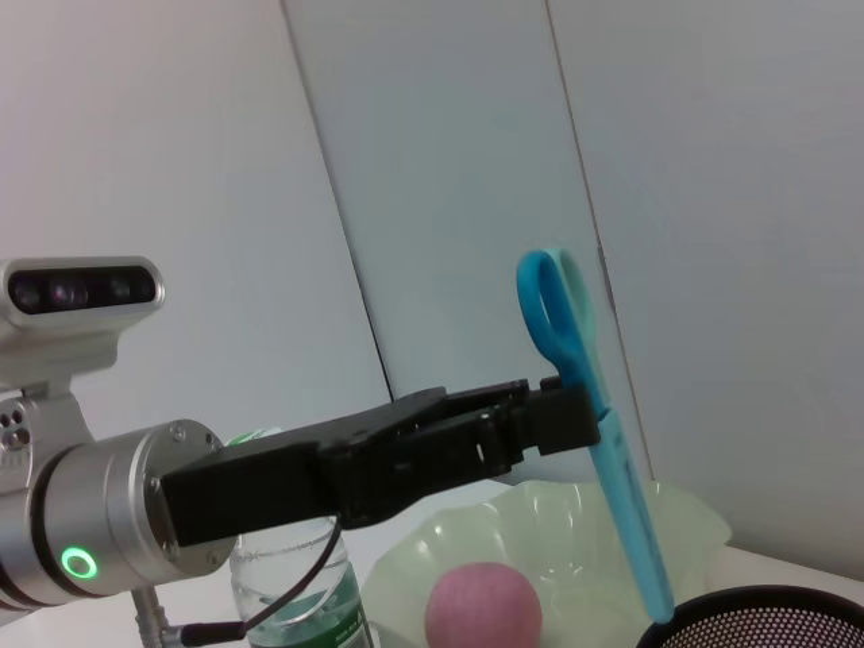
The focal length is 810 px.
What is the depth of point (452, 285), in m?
0.757
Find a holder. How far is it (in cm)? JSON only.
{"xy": [770, 620], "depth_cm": 30.4}
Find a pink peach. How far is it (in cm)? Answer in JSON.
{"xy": [485, 609], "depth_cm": 44.6}
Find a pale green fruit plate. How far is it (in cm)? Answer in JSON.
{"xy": [594, 533], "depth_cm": 55.1}
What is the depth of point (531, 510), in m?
0.575
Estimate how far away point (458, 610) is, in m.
0.449
